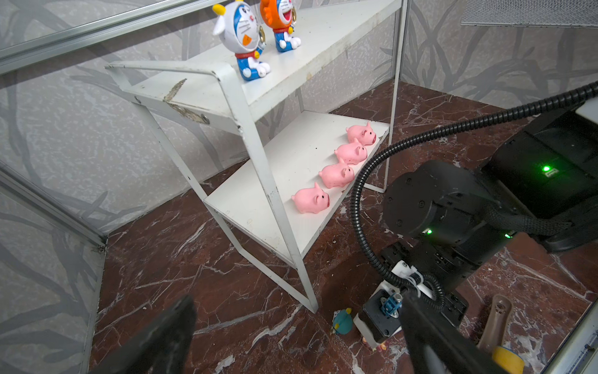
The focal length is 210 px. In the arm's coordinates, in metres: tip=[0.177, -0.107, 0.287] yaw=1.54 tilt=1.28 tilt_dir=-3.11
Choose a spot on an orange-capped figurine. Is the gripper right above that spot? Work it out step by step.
Orange-capped figurine: at (279, 14)
Spot straight below the gripper: below the picture
Error right in the picture: about 0.002 m
Error up in the picture: about 0.184 m
Picture right, in the arm's axes = (cos(yaw), sin(yaw)) = (cos(1.54), sin(1.54)) = (0.031, 1.000)
Picture up, in the arm's axes = (-sin(yaw), cos(yaw)) = (-1.000, 0.031)
Move = error right * picture right + error up * picture up = 0.002 * (0.031, 1.000) + 0.184 * (-1.000, 0.031) = (-0.184, 0.008) m
Goal = tip + move = (0.177, -0.107) + (-0.184, 0.008) = (-0.007, -0.099) m
Distance to move = sqrt((-0.184)^2 + 0.008^2) = 0.184 m
Lined up (within 0.02 m)? 0.184 >= 0.02, so no
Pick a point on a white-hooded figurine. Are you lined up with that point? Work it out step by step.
White-hooded figurine: at (237, 29)
Spot straight below the gripper: below the picture
Error right in the picture: about -0.022 m
Error up in the picture: about 0.132 m
Picture right, in the arm's axes = (cos(yaw), sin(yaw)) = (cos(1.54), sin(1.54)) = (0.031, 1.000)
Picture up, in the arm's axes = (-sin(yaw), cos(yaw)) = (-1.000, 0.031)
Move = error right * picture right + error up * picture up = -0.022 * (0.031, 1.000) + 0.132 * (-1.000, 0.031) = (-0.133, -0.018) m
Goal = tip + move = (0.177, -0.107) + (-0.133, -0.018) = (0.044, -0.125) m
Distance to move = sqrt((-0.133)^2 + (-0.018)^2) = 0.134 m
Lined up (within 0.02 m)? 0.134 >= 0.02, so no
